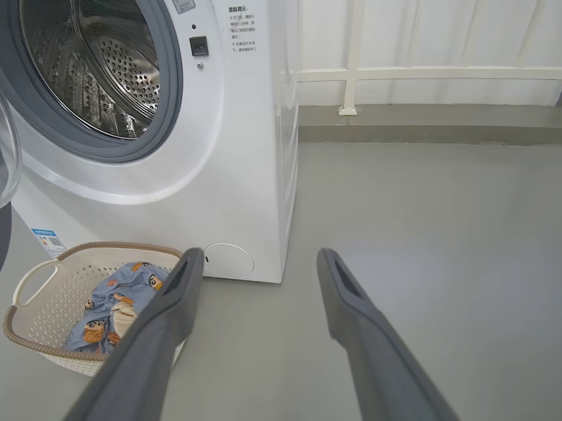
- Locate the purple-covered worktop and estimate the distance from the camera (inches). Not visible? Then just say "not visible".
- not visible
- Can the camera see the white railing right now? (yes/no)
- yes
